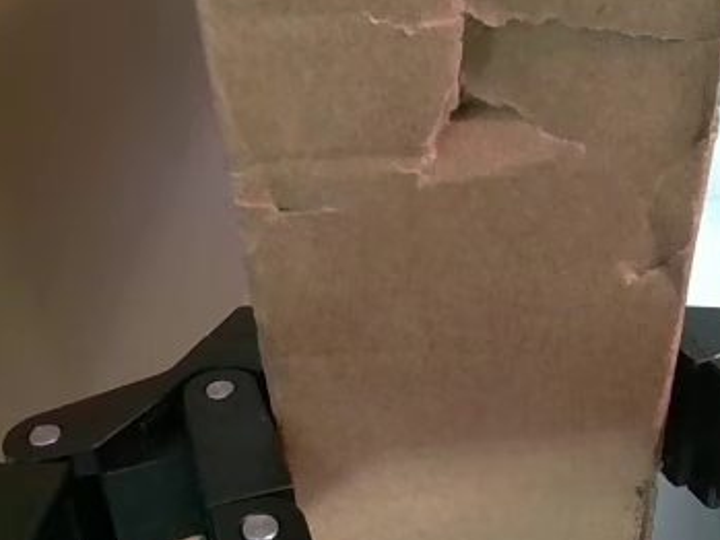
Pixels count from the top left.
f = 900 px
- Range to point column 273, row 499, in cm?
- 10.1 cm.
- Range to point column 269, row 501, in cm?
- 10.1 cm.
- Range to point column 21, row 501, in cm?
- 10.6 cm.
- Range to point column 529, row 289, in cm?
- 11.0 cm.
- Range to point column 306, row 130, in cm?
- 10.1 cm.
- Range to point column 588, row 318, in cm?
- 11.2 cm.
